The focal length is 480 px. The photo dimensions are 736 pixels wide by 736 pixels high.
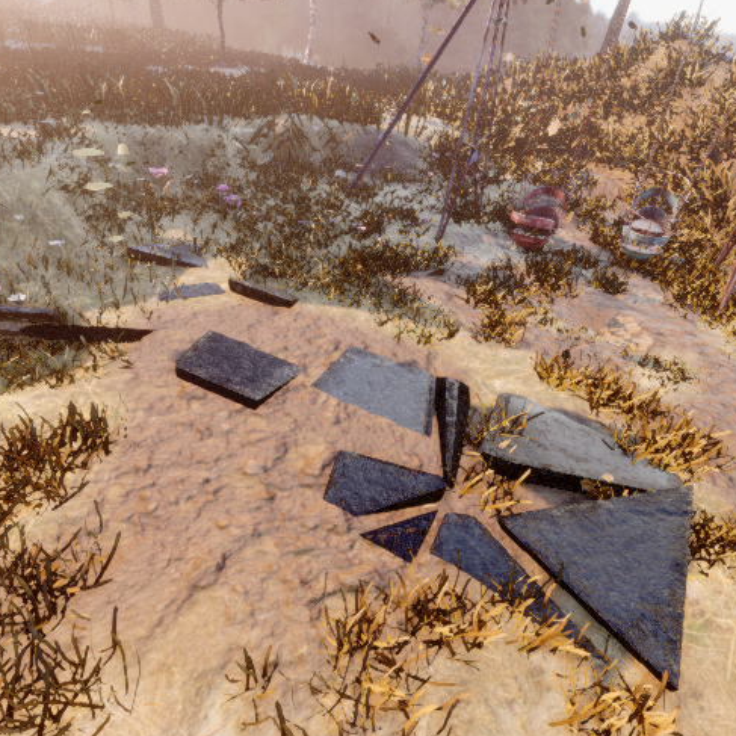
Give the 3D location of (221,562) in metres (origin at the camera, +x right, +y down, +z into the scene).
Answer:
(-1.19, 1.60, 3.92)

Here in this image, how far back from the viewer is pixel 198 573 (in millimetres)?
3855

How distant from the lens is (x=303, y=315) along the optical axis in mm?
8025

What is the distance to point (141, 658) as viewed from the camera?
324cm

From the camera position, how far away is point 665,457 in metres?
5.70

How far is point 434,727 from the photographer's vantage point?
292 centimetres

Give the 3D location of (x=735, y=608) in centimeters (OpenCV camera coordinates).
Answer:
(332, 217, 404)

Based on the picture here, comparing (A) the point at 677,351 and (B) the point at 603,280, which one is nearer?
(A) the point at 677,351

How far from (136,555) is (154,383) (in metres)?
2.59

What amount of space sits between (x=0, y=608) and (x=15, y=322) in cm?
464

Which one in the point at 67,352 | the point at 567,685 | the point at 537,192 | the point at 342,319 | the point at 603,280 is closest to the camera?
the point at 567,685

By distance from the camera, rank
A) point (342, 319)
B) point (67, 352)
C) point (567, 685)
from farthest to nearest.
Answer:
1. point (342, 319)
2. point (67, 352)
3. point (567, 685)

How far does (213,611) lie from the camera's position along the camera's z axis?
3.49m

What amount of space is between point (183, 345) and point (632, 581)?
20.1 feet

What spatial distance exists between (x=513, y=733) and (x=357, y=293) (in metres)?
7.03

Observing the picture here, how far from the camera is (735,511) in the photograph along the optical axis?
16.5 ft

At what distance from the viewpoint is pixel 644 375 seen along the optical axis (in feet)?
24.0

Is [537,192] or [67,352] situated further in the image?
[537,192]

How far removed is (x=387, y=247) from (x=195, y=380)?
5479mm

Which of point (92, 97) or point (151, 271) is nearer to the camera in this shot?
point (151, 271)

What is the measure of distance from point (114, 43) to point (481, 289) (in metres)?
33.6

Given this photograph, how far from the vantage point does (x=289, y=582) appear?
3.79 metres

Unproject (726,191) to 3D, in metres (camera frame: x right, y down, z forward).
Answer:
(10.40, -5.10, 13.88)
